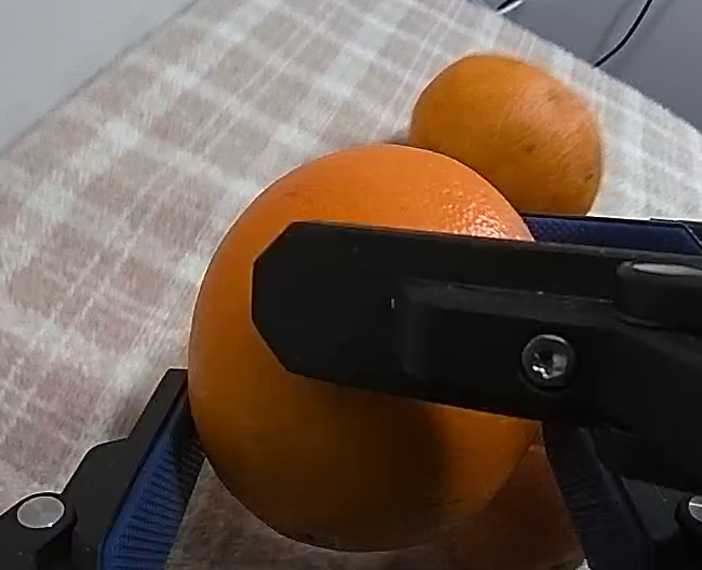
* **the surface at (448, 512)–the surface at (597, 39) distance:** 51.7 centimeters
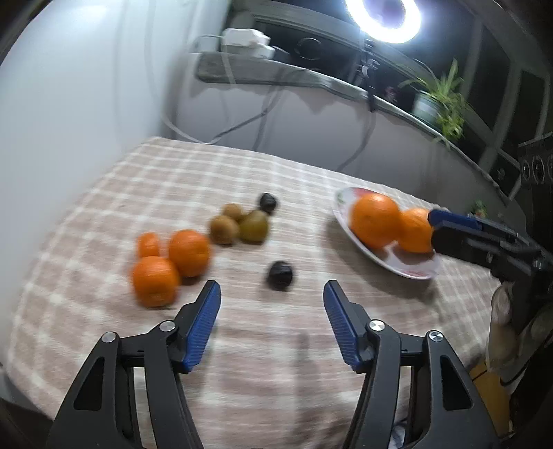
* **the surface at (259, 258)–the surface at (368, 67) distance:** 59.6 centimeters
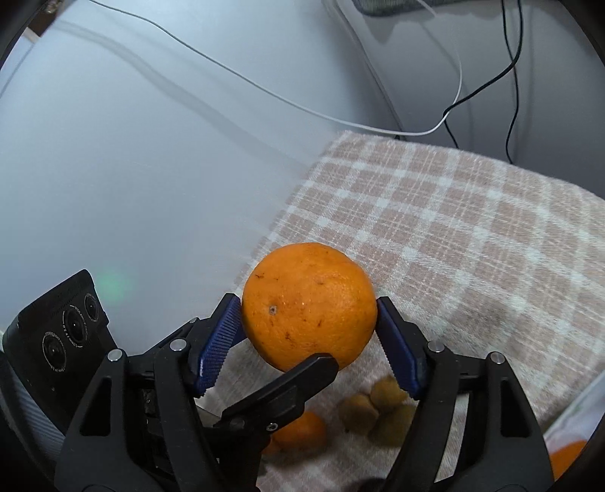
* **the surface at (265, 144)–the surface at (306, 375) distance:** 24.0 centimeters
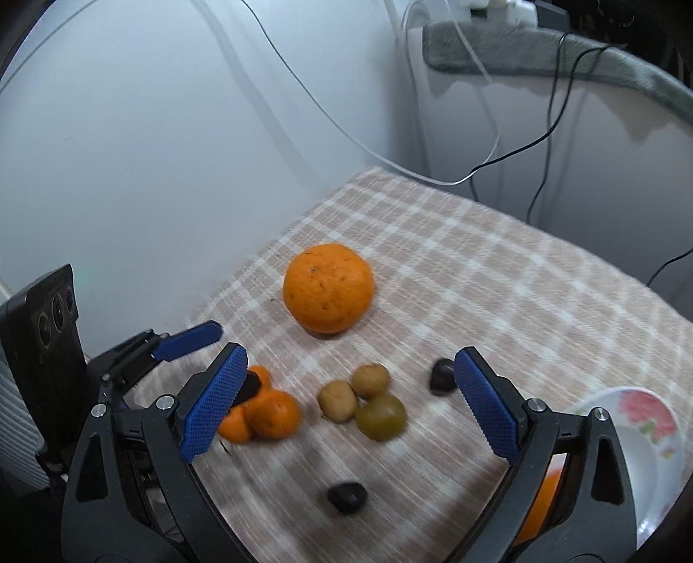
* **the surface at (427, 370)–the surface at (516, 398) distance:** 11.3 centimeters
